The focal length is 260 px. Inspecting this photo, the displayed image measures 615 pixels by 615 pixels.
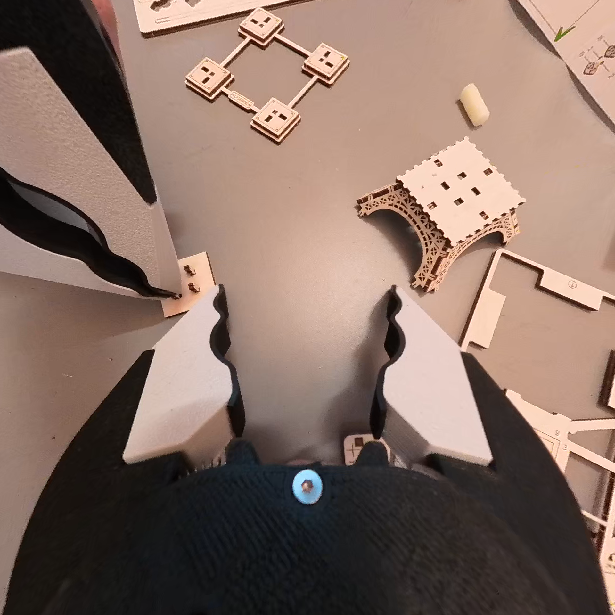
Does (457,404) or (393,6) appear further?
(393,6)

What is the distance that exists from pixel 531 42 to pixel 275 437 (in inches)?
12.73

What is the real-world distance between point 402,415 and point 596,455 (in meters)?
0.140

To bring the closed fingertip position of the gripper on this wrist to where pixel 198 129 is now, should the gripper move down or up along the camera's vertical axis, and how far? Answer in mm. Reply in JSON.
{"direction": "up", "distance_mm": 107}

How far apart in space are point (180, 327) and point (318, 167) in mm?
135

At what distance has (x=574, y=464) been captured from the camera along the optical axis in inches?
5.17

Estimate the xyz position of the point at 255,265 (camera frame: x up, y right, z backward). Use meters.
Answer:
(0.026, -0.032, -0.155)

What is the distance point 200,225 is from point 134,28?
0.173 m

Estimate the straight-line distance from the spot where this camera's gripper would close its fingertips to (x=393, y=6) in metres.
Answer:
0.229

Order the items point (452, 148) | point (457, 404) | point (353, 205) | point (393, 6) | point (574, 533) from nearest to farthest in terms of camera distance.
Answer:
point (574, 533), point (457, 404), point (452, 148), point (353, 205), point (393, 6)

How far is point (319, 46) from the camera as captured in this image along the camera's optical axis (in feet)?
0.597

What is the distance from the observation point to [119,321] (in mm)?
148

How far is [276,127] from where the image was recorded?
0.168 m

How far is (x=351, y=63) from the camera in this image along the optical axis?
0.186 m

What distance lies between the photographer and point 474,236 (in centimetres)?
13.5

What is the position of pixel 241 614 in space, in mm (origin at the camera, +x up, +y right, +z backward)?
(-43, -9, -36)

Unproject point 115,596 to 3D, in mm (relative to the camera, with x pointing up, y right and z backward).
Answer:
(-42, -28, -38)

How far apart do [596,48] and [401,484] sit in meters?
0.294

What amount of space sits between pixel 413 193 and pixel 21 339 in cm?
22.9

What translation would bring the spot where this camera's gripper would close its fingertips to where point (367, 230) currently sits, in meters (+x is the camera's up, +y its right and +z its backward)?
(0.033, 0.037, -0.007)

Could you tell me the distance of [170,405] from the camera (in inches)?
2.72

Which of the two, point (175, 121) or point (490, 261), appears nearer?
point (490, 261)

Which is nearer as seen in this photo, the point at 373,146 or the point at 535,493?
the point at 535,493

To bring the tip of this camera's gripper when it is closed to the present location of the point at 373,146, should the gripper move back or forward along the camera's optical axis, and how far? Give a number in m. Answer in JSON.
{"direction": "forward", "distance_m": 0.019}

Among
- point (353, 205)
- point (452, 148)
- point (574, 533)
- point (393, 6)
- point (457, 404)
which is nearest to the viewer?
point (574, 533)

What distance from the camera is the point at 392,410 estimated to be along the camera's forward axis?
0.068 meters

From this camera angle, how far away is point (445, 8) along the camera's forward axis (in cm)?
19.6
